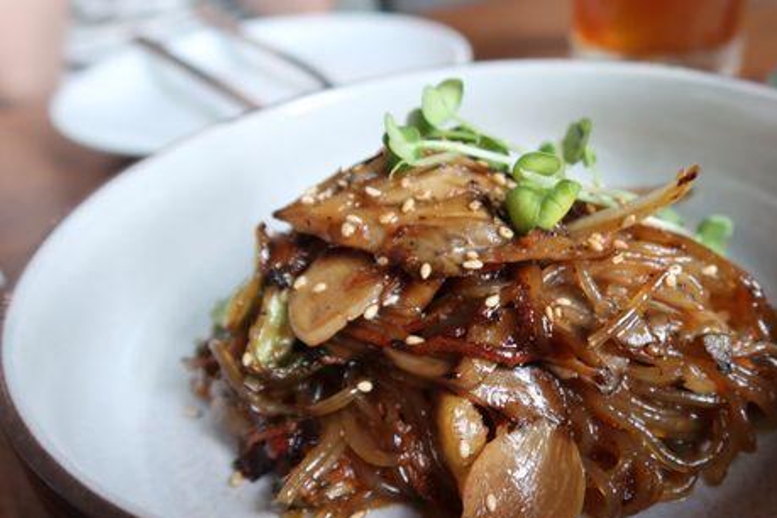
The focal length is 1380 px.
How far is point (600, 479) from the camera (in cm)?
27.0
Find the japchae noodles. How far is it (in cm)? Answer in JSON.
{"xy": [493, 342], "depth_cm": 26.9}
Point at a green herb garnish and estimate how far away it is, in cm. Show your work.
Position in the image: (527, 168)
Edges: (385, 117), (723, 239)
Apparent size = sqrt((723 - 385)^2 + (239 - 117)^2) = 359 px
Physical size ≈ 7.5 cm
Distance = focal length * physical size / apparent size = 1380 * 7.5 / 359 = 28.8 cm
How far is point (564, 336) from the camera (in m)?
0.27
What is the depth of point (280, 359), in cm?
28.5
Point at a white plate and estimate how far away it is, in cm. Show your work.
Position in the image: (188, 105)
Edges: (49, 115), (459, 34)
Apparent size = sqrt((459 - 49)^2 + (115 - 34)^2) = 418 px
Physical size ≈ 14.4 cm
Distance = focal length * physical size / apparent size = 1380 * 14.4 / 418 = 47.5 cm
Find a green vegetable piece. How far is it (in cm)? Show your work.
Position in the image: (271, 330)
Edges: (264, 368), (278, 288)
Apparent size = sqrt((278 - 264)^2 + (368 - 288)^2) = 81 px
Physical size ≈ 1.7 cm
Distance = focal length * physical size / apparent size = 1380 * 1.7 / 81 = 29.0 cm
